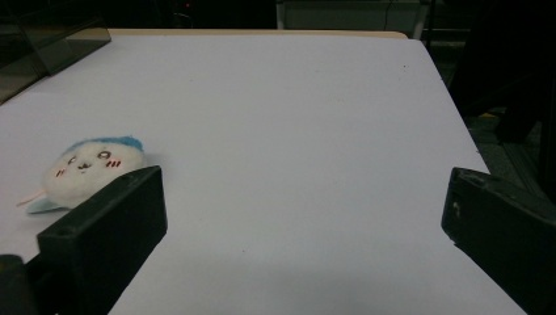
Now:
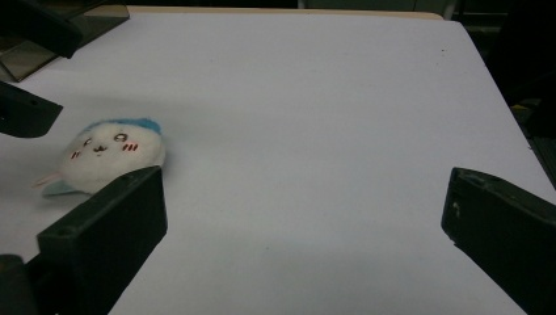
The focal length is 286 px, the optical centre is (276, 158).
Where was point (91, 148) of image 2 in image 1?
[75, 166]
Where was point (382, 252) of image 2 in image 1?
[347, 250]
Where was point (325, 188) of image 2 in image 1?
[297, 195]
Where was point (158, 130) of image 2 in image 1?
[139, 147]
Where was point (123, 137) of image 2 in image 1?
[107, 154]
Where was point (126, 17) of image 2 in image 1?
[108, 40]
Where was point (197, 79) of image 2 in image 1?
[177, 98]
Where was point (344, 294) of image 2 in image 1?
[313, 289]
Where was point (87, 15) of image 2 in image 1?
[69, 38]
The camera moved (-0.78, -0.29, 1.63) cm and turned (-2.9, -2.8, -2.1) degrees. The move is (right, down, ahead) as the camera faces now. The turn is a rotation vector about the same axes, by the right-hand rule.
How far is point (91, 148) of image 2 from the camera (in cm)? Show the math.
Match in image 1: (75, 166)
Lens distortion: small
With the camera's turn undone = (75, 166) rotated by (2.9, 2.8, 2.1) degrees = (95, 145)
Parallax in x = 95 - 91 = 4 px, too small to triangulate
Depth by eye ≈ 17.1 cm
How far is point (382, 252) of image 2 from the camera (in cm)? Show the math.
Match in image 1: (347, 250)
Lens distortion: small
With the camera's turn undone = (347, 250) rotated by (2.9, 2.8, 2.1) degrees = (358, 238)
Parallax in x = 358 - 382 = -24 px
Pixels from centre = 358 - 276 = 82 px
Depth = (focal length * move right - pixels from centre * move ahead) / parallax = (286 * (-0.78) - 82 * 1.63) / (-24) = (-223.08 - 133.66) / (-24) = -356.74 / (-24) = 14.9 cm
